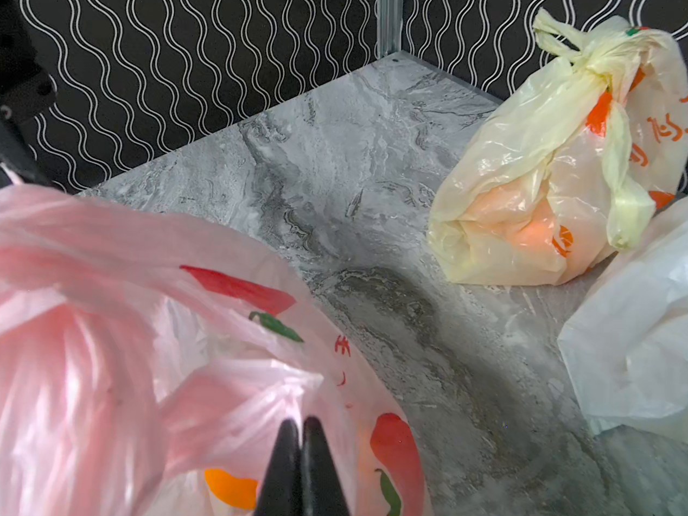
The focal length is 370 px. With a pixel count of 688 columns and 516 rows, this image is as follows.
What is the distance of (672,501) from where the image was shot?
297mm

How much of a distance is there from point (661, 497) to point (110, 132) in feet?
2.525

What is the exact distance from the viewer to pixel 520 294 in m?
0.395

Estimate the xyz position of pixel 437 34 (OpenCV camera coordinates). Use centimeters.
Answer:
(16.8, -39.0, 68.0)

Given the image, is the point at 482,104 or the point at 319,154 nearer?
the point at 319,154

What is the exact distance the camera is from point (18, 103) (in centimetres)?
14.8

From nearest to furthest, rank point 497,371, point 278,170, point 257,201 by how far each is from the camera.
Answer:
point 497,371
point 257,201
point 278,170

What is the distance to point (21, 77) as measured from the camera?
0.483 feet

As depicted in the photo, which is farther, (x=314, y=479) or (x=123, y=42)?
(x=123, y=42)

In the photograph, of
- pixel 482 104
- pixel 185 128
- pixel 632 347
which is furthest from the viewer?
pixel 185 128

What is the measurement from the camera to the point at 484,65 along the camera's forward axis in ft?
2.072

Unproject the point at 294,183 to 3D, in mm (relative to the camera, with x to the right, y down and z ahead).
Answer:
(-74, -102, 516)

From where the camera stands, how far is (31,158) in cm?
11.2

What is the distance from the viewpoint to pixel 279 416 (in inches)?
4.09

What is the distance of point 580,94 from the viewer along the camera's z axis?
1.012 feet

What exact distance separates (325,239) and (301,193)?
0.090 m

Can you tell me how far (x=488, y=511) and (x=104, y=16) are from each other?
69.9cm

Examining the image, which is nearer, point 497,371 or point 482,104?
point 497,371

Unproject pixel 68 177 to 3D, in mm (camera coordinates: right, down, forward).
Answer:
(-482, -131, 575)

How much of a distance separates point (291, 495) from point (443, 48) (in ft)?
2.489

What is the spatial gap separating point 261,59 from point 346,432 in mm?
690

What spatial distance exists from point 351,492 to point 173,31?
661 millimetres

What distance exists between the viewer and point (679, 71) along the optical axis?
0.286m
